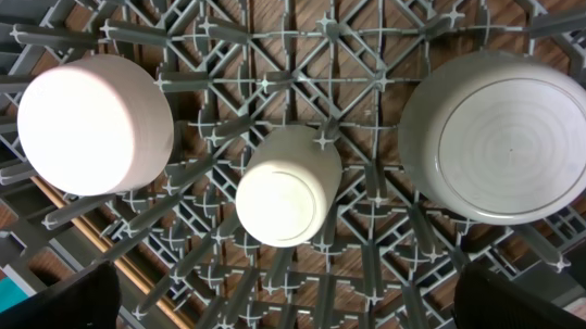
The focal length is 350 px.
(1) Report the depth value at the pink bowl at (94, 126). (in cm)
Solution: 25.2 cm
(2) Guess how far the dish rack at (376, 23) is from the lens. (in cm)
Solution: 28.0 cm
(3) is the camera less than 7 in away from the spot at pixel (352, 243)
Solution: no
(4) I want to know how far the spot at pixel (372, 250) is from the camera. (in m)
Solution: 0.312 m
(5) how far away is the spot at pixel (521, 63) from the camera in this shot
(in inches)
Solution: 7.8 in
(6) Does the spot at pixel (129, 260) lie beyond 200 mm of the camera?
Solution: yes
